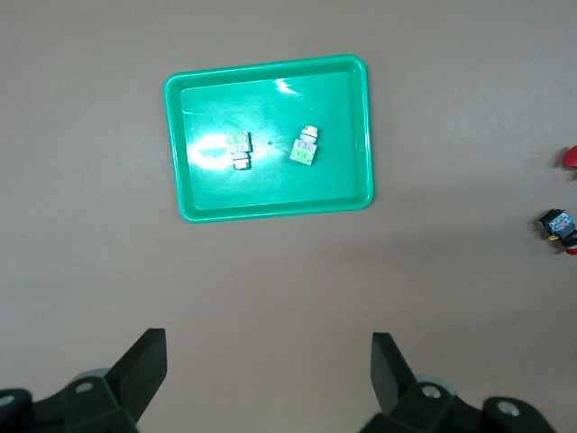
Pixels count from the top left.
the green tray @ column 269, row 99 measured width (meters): 0.335
